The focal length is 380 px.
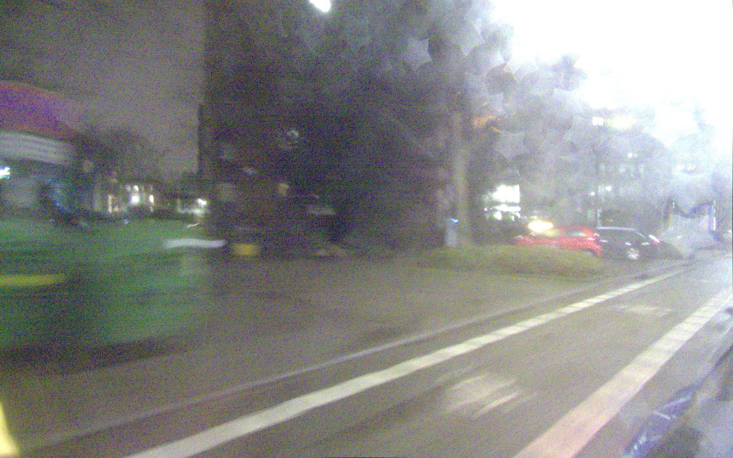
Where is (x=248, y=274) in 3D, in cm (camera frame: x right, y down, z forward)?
(-307, 131, 1030)

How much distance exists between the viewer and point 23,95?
4.83 m

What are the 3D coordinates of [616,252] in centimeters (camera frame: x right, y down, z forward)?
(1167, 122, 1734)

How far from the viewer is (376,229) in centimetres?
1629

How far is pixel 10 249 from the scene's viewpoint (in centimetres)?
355

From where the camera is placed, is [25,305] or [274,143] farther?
[274,143]

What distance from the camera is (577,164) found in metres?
52.9

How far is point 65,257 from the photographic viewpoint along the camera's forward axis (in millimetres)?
4275

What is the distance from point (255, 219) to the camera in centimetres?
2051

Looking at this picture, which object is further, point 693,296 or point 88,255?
point 693,296

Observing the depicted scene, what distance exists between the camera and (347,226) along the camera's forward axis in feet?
53.2

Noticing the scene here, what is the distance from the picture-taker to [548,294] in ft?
27.3

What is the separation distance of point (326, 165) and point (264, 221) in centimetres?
858

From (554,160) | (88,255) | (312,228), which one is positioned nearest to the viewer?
(88,255)

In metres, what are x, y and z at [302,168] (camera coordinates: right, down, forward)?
(-2.45, -2.24, 15.80)

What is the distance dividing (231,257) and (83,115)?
923 cm

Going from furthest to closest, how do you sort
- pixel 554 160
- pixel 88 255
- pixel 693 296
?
1. pixel 554 160
2. pixel 693 296
3. pixel 88 255

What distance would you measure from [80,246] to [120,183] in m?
78.1

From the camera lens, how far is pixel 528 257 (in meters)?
11.1

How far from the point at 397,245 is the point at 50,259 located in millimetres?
13446

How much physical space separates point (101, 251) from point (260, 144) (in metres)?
18.7

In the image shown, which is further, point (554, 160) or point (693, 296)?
point (554, 160)

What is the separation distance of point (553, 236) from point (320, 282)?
11404 millimetres
